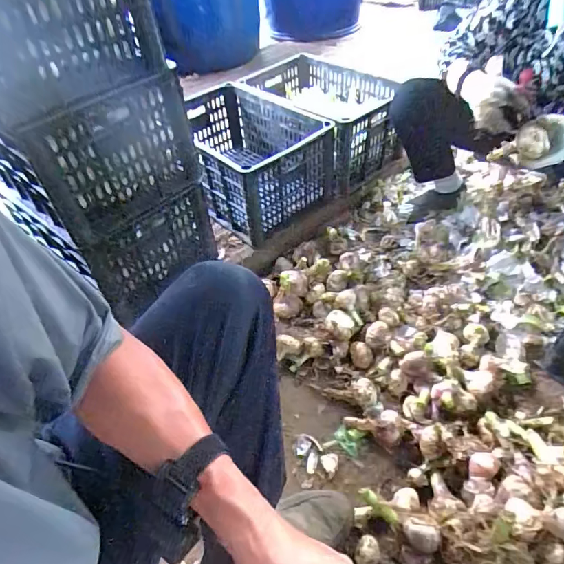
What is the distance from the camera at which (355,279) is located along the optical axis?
3.432 feet

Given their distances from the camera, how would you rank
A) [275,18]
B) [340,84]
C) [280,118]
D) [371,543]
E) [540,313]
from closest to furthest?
1. [371,543]
2. [540,313]
3. [280,118]
4. [340,84]
5. [275,18]

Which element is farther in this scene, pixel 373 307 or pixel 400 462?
pixel 373 307

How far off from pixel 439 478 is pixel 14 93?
0.887 meters

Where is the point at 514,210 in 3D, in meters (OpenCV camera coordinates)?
(0.631, -0.195, 1.120)

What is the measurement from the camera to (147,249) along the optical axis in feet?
2.919

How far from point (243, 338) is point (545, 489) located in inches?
18.25

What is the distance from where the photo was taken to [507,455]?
2.248 ft

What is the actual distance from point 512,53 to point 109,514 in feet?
3.807

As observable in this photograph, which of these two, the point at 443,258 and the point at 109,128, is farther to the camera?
the point at 443,258

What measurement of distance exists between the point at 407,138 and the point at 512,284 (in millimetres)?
524

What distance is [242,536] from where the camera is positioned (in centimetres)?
31.8

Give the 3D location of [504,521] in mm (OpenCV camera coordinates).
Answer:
(282, 302, 523)

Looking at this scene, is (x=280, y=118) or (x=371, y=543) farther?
(x=280, y=118)

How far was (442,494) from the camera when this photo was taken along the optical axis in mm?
691

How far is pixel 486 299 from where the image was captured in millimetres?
995

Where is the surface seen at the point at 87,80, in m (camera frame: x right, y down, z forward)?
(-0.294, -0.303, 0.622)

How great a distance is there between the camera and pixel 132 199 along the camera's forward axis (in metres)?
0.796

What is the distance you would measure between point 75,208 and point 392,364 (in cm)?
67.5

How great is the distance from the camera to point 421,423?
777 millimetres

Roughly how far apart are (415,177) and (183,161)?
80.9cm

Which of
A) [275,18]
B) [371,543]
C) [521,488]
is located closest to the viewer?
[521,488]

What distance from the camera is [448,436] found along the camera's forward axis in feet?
2.314
